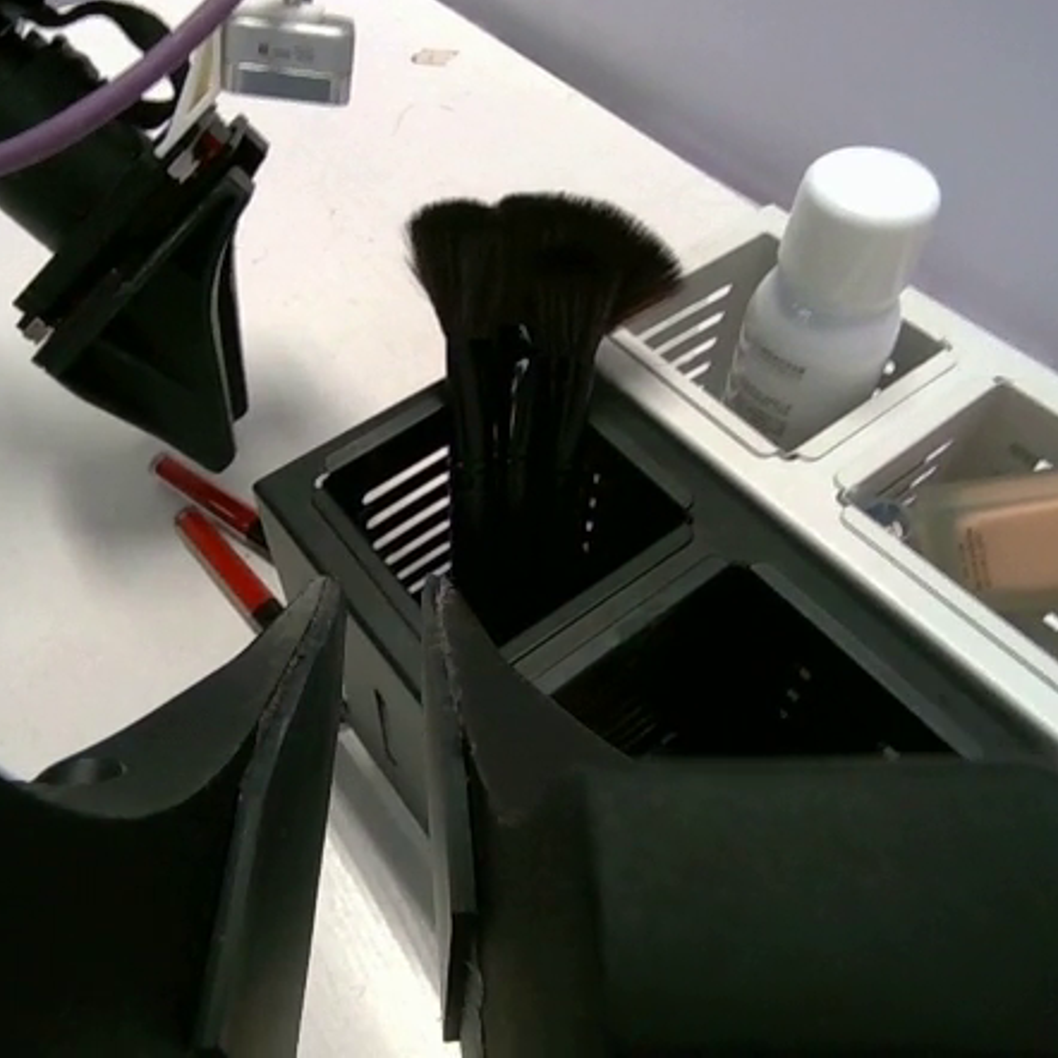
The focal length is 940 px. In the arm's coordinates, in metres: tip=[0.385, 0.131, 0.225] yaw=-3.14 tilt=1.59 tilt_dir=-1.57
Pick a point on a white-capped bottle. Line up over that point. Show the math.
White-capped bottle: pixel (822, 317)
Spot straight below the gripper: (428, 951)
Offset right in the image ≈ 0.117 m
Offset up in the image ≈ 0.128 m
Image right, in the arm's axes = (cos(yaw), sin(yaw)) = (cos(-3.14), sin(-3.14)) = (-1.000, -0.002)
Image up, in the arm's axes = (-sin(yaw), cos(yaw)) = (0.002, -1.000)
Move = offset right · image right + offset up · image up = 0.117 · (-1.000, -0.002) + 0.128 · (0.002, -1.000) = (-0.117, -0.128) m
New position = tip + move = (0.385, 0.131) + (-0.117, -0.128) = (0.268, 0.003) m
Length of the move = √((-0.117)² + (-0.128)²) = 0.173 m
Lined up already (within 0.02 m)? 0.173 ≥ 0.02, so no
